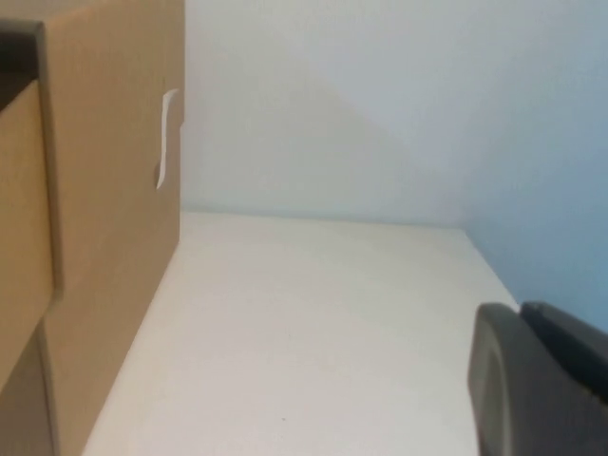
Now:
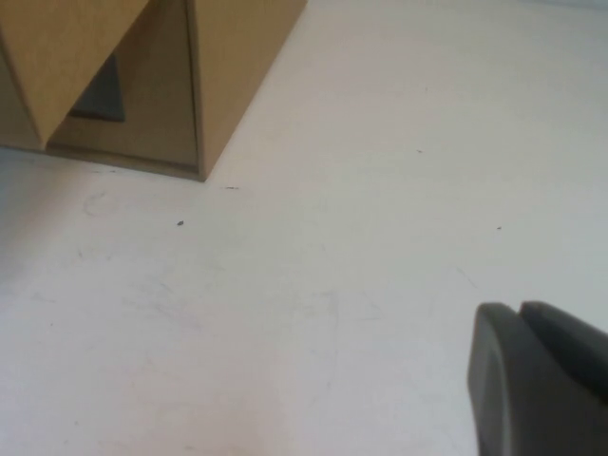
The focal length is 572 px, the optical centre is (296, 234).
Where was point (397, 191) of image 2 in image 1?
out of view
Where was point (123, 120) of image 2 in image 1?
out of view
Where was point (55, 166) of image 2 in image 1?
out of view
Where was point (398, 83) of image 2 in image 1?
[267, 336]
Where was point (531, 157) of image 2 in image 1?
[388, 420]
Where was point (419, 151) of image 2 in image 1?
[287, 424]
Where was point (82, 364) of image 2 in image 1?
out of view
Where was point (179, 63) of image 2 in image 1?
[37, 399]
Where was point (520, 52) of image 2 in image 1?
[374, 290]
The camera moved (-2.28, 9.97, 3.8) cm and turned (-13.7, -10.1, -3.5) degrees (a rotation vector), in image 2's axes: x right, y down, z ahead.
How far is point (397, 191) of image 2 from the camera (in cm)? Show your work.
In image 1: out of view, so can't triangulate
Estimated depth ≈ 37.9 cm
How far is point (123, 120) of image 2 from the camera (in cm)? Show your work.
In image 1: out of view, so can't triangulate
Estimated depth ≈ 35.9 cm
